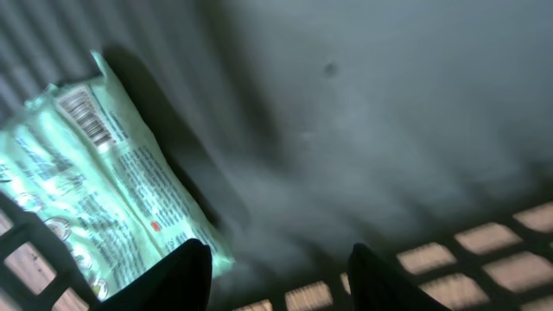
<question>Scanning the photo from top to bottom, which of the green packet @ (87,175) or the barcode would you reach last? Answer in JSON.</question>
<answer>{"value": "the green packet"}</answer>
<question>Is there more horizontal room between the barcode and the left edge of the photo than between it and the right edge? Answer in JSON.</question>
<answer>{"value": "no"}</answer>
